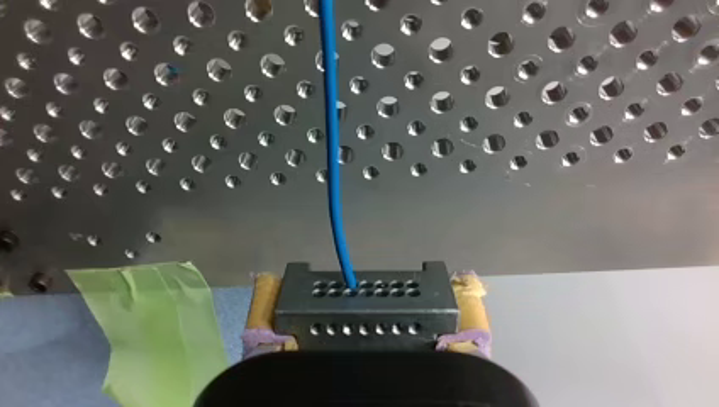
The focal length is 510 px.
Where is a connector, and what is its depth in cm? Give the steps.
Position in the image: (365, 309)
Edge pixels: (275, 305), (457, 305)
Size in pixels = 457 - 275 = 182 px
True size: about 4.0 cm
Depth = focal length * true size / size in pixels = 510 * 4.0 / 182 = 11.2 cm
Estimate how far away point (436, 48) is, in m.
0.18
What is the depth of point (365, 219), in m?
0.23
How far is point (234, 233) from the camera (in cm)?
24.1
